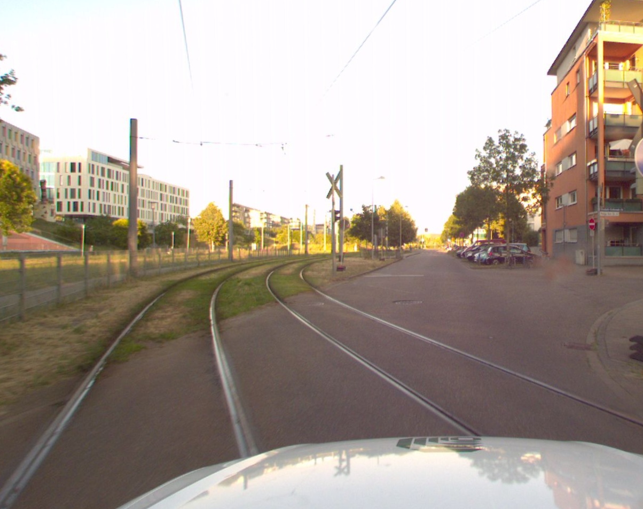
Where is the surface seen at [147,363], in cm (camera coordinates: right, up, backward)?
(-210, -137, -730)

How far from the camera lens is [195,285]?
63.0 feet

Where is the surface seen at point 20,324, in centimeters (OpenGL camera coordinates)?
(-496, -116, -1028)

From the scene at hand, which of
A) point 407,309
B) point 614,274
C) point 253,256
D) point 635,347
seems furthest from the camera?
point 253,256

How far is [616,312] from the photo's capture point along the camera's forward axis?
34.3 feet

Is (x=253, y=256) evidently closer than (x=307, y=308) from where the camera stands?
No

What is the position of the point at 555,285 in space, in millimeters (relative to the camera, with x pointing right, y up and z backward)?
(8745, -1145, -17927)

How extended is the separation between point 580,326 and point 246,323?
639cm

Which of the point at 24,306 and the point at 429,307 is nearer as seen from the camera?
the point at 24,306

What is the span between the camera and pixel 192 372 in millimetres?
6725

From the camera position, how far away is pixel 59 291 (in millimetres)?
13327

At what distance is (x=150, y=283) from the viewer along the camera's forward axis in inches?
799

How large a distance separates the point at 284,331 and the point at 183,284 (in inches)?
440

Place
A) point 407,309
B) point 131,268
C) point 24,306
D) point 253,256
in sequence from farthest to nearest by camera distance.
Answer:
point 253,256 → point 131,268 → point 407,309 → point 24,306

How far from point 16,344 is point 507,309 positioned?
9071 mm

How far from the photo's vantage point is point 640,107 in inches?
297

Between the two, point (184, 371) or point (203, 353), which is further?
point (203, 353)

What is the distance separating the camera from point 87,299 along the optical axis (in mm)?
15529

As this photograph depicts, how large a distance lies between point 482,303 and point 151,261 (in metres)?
16.5

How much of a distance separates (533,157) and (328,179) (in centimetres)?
1629

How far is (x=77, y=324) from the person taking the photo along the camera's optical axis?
10.3 m

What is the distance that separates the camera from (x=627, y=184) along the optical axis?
3133cm

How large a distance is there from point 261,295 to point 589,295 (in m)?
9.39
